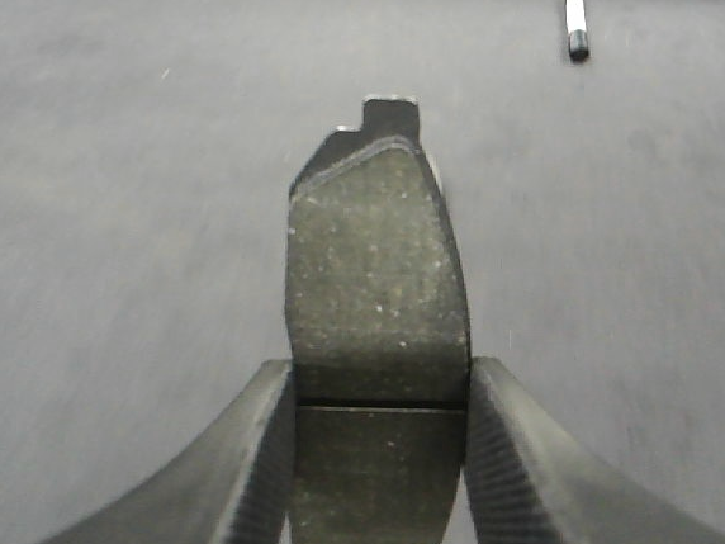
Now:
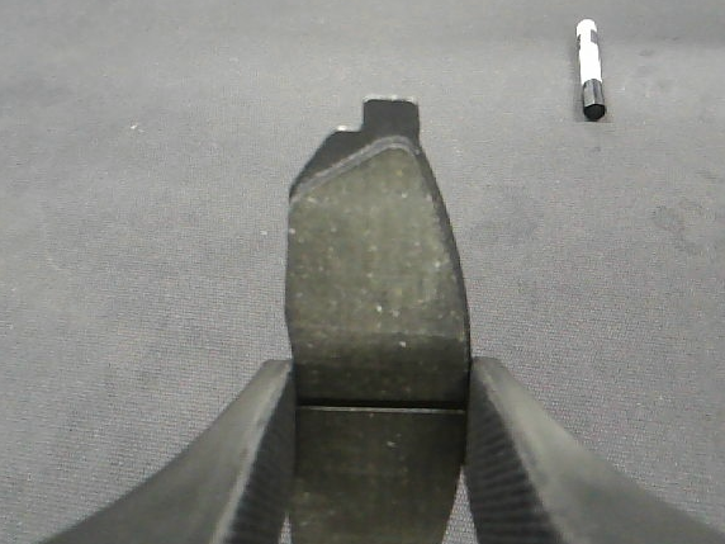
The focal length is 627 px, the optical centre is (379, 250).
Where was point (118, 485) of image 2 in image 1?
[173, 347]
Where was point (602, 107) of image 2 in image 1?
[586, 52]
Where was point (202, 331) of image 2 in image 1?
[236, 233]
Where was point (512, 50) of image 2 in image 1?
[507, 6]
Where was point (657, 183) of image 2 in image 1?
[633, 113]
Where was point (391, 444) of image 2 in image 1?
moved
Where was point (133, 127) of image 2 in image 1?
[165, 73]
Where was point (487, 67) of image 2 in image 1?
[484, 21]
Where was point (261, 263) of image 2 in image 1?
[285, 180]
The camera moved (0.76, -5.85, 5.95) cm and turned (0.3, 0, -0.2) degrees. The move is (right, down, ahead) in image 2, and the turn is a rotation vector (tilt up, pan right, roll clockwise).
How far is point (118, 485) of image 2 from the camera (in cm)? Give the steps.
Match in image 1: (173, 347)
Lens distortion: small
With the camera's turn undone = (173, 347) rotated by (-0.3, 0, 0.2) degrees = (172, 350)
Shift in y = 350 - 485 = -135 px
Pixels from centre = 350 - 250 = 100 px
Depth = (focal length * move down - pixels from centre * move ahead) / shift = (627 * (-5.85) - 100 * 5.95) / (-135) = (-3667.95 - 595) / (-135) = -4262.95 / (-135) = 31.6 cm
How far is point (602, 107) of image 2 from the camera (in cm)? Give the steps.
Match in image 1: (586, 52)
Lens distortion: small
With the camera's turn undone = (586, 52) rotated by (-0.3, 0, 0.2) degrees = (586, 56)
Shift in y = 56 - 107 = -51 px
Pixels from centre = 56 - 250 = -194 px
Depth = (focal length * move down - pixels from centre * move ahead) / shift = (627 * (-5.85) - (-194) * 5.95) / (-51) = (-3667.95 - (-1154.3)) / (-51) = -2513.65 / (-51) = 49.3 cm
